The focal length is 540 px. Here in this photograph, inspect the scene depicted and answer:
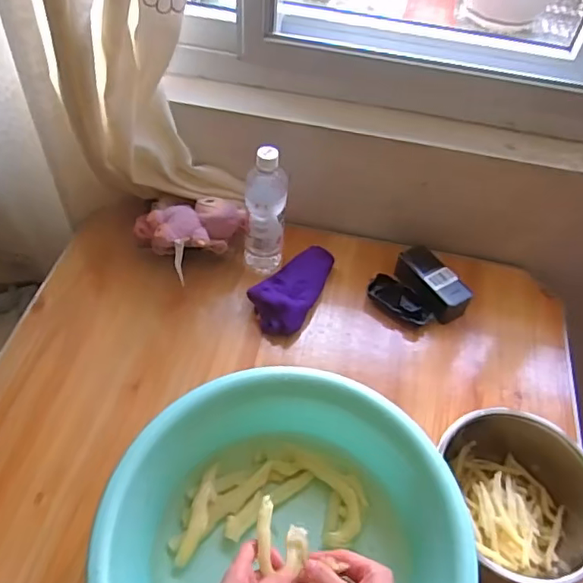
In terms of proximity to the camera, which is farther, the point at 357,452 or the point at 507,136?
the point at 507,136

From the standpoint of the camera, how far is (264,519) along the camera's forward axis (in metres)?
0.572

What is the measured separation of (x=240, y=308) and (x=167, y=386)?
0.556 ft

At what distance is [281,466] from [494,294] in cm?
46.9

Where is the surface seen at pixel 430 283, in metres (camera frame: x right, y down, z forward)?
(0.225, -0.013, 0.872)

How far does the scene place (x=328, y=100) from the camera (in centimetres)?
84.1

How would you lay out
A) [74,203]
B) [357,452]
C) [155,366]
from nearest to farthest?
[357,452], [155,366], [74,203]

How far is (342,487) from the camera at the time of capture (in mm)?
687

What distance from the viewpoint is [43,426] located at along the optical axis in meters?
0.733

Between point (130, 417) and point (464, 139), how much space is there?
0.642 m

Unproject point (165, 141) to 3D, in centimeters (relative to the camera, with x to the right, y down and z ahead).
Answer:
(-19.5, -23.2, 83.4)

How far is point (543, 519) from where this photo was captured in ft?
2.243

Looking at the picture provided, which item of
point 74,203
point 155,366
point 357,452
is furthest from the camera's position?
point 74,203

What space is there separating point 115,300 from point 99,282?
52 millimetres

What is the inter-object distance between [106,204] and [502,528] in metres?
0.792

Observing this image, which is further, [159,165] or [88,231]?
[88,231]

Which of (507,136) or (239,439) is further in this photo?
(507,136)

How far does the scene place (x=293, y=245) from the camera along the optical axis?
975 mm

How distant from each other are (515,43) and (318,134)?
34.8cm

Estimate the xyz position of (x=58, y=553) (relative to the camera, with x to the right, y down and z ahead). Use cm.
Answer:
(-27.4, 30.8, 63.4)

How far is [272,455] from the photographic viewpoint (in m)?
0.703

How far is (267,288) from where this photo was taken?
2.786 feet

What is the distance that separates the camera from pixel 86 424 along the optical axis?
74.0 cm
